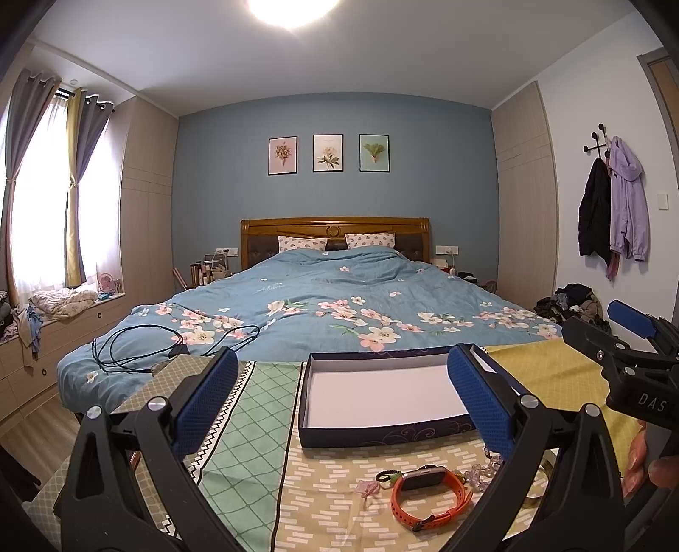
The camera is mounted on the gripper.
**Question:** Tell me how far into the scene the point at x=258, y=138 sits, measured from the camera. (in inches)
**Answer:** 92.6

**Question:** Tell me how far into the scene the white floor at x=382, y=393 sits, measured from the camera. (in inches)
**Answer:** 13.8

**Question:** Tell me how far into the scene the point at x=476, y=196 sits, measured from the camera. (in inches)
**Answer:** 95.2

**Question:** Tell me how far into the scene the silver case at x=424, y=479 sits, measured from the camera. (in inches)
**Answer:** 6.9

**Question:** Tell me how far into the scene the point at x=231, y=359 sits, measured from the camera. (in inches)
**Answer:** 4.0

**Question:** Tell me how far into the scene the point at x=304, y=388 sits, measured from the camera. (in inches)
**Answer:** 12.8

